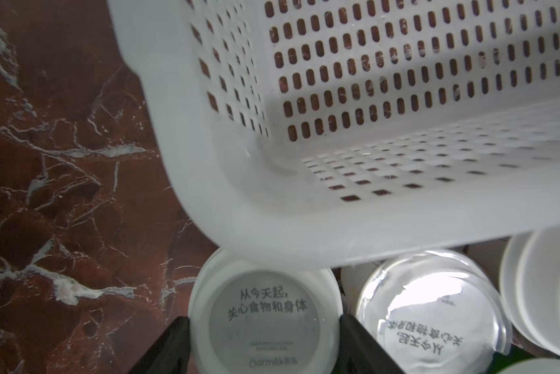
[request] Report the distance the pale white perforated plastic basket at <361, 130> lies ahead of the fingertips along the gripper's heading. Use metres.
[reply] Roughly 0.097 metres.
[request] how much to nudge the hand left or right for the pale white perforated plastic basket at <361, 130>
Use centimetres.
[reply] 6.9 centimetres right to line up with the pale white perforated plastic basket at <361, 130>.
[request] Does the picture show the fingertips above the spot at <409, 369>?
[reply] Yes.
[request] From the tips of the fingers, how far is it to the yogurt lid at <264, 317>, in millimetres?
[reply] 5 millimetres.
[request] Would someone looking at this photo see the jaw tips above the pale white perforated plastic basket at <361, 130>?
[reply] No.
